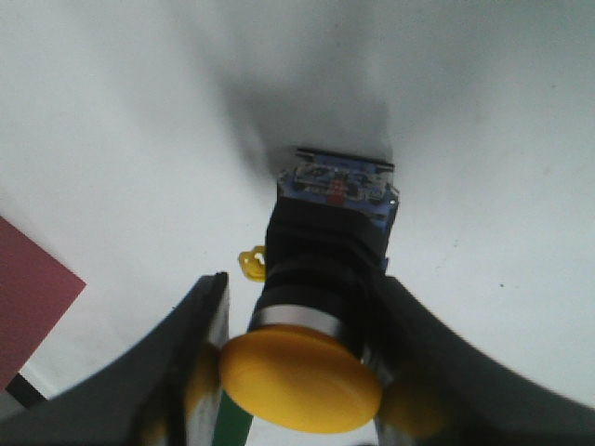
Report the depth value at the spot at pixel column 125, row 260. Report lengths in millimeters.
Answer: The spot at pixel column 125, row 260 is at a depth of 206 millimeters.
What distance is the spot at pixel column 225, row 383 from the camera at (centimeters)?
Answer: From where the picture was taken, the spot at pixel column 225, row 383 is about 10.3 centimeters away.
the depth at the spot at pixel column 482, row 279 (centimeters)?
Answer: The distance between the lens and the spot at pixel column 482, row 279 is 16.4 centimeters.
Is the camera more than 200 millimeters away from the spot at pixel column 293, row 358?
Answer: No.
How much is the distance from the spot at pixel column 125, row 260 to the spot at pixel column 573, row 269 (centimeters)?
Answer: The direct distance between the spot at pixel column 125, row 260 and the spot at pixel column 573, row 269 works out to 17.7 centimeters.
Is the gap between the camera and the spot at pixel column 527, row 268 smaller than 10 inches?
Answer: Yes.
